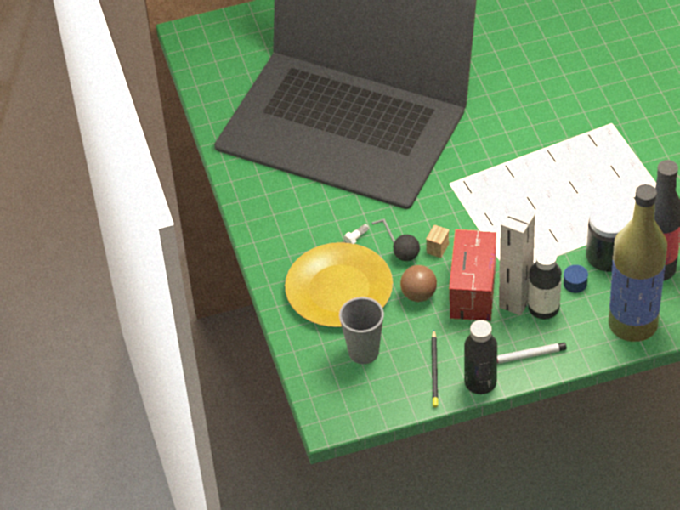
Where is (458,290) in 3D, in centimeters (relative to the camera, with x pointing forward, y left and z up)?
(319.6, -17.9, -5.3)

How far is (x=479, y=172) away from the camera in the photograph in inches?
135.43

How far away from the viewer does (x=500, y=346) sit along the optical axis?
10.548ft

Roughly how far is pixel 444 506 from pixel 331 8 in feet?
3.417

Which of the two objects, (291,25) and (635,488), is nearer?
(291,25)

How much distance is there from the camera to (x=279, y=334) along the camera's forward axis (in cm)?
324.9

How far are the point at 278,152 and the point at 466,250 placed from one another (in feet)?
1.336

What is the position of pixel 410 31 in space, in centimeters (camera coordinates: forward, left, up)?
(347.3, -11.5, 36.5)

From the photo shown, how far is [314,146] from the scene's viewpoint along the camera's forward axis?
3.478 meters

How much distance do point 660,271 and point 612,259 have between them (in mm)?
176

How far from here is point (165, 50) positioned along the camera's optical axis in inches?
143.90

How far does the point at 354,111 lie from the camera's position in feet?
11.556

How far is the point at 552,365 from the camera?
3.187 m

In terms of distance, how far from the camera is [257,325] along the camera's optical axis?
4.318 metres

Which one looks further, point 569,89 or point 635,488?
point 635,488

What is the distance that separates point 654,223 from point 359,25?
706mm

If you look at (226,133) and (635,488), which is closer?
(226,133)

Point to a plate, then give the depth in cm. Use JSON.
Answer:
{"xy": [336, 280], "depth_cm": 330.6}
